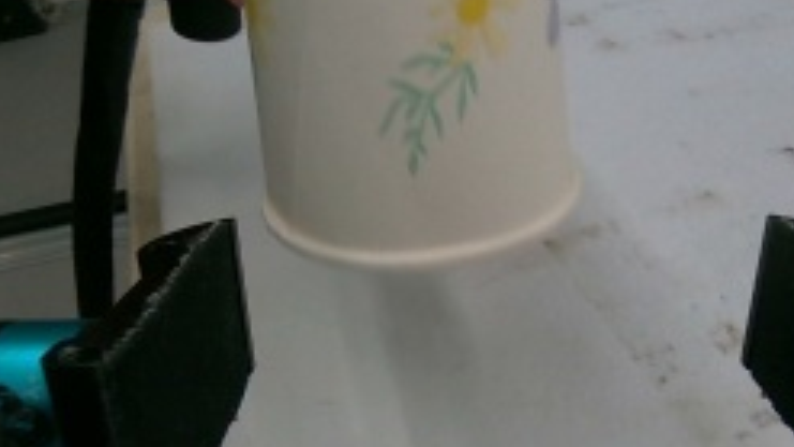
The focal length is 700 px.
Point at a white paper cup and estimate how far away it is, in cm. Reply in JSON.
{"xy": [422, 178], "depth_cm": 12.9}
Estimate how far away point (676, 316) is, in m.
0.232
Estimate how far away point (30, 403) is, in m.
0.079
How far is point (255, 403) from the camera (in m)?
0.220
